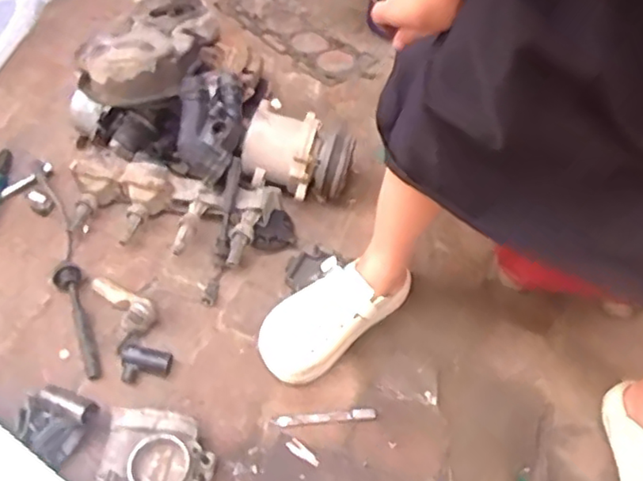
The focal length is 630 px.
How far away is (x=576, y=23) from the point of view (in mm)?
469

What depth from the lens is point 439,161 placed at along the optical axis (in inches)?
25.48

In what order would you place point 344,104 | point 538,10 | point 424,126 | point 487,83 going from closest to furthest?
point 538,10
point 487,83
point 424,126
point 344,104

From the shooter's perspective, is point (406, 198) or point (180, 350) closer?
point (406, 198)

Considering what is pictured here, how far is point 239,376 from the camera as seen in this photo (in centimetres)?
82.6

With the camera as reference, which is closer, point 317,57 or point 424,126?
point 424,126

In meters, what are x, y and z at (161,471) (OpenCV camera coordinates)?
(-0.180, 0.259, 0.712)

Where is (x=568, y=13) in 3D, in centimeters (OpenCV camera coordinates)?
(18.3, -16.8, 46.9)

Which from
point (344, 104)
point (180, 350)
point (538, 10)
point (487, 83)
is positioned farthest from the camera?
point (344, 104)

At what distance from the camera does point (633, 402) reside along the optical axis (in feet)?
2.57

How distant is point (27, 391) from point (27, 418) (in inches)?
3.09

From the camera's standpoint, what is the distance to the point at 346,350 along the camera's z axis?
33.85 inches

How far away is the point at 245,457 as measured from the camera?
762 millimetres

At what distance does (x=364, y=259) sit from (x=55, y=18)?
0.81 m

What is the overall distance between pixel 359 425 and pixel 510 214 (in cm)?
32.7

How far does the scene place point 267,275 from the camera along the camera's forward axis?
0.93 m

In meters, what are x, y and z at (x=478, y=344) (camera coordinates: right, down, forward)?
(0.222, 0.147, 0.893)

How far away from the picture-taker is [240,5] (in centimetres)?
132.4

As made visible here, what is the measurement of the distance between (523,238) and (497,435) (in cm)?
29.3

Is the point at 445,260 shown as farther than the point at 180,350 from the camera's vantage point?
Yes

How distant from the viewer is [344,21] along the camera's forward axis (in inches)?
52.36

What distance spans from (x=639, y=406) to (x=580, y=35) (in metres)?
0.50

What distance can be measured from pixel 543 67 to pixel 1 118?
0.92 meters
